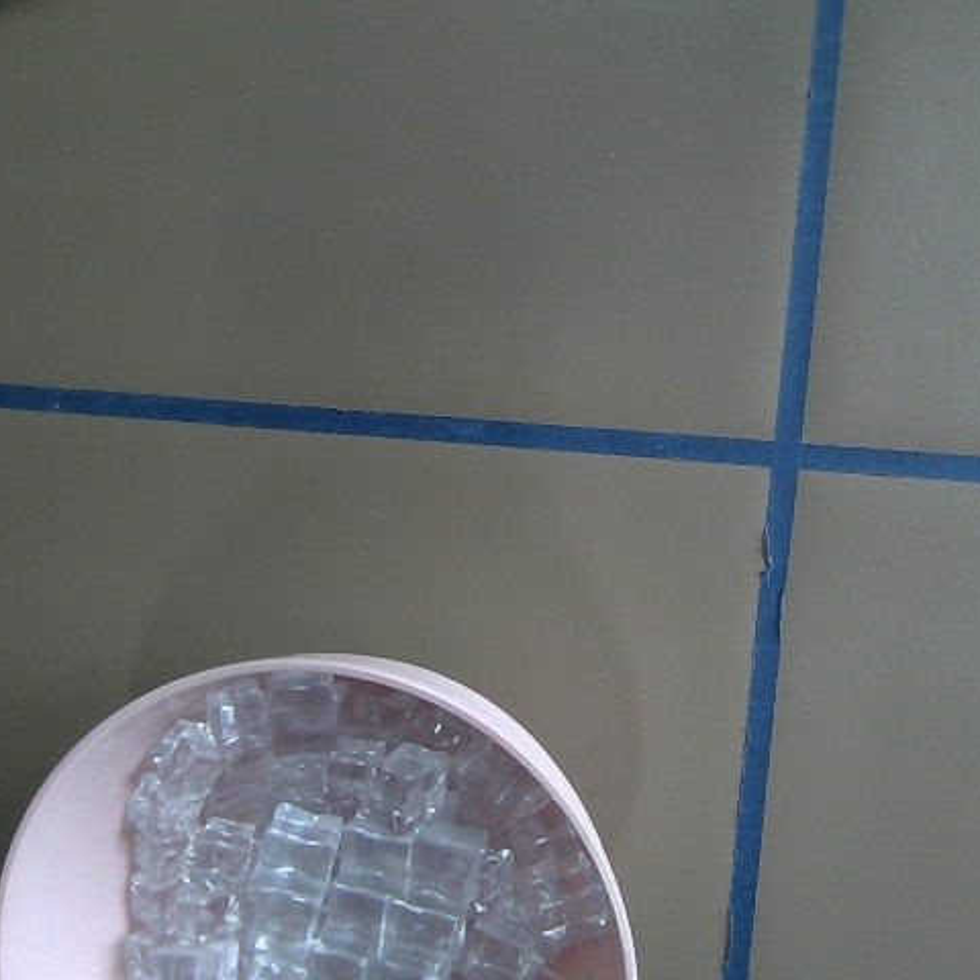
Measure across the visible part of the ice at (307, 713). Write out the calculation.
True span ~ 2.4 cm
Endpoints: (268, 713), (337, 713)
Span in the image = 337 - 268 = 69 px
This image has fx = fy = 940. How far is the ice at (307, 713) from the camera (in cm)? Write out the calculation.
Distance = focal length * true span / span in the image = 940 * 2.4 / 69 = 32.7 cm
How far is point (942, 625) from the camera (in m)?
0.360
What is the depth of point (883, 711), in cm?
36.4
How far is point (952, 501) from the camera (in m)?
0.355
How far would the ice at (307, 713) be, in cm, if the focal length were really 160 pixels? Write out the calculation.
Distance = focal length * true span / span in the image = 160 * 2.4 / 69 = 5.6 cm
